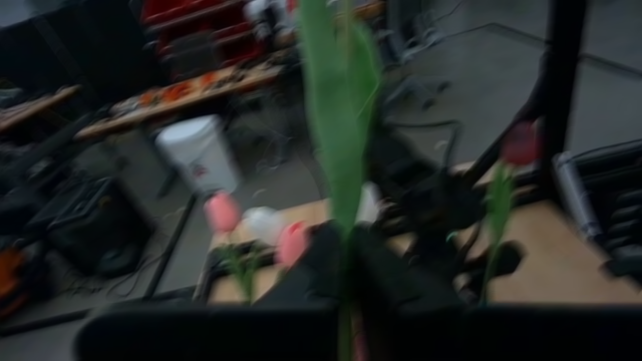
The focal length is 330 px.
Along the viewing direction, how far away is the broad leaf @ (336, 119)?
0.10 m
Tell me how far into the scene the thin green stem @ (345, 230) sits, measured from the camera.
0.10 m
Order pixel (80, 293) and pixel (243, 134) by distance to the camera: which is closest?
pixel (80, 293)
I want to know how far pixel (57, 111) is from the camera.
3.30 m
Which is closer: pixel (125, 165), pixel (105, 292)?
pixel (105, 292)
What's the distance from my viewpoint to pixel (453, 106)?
2.84 m
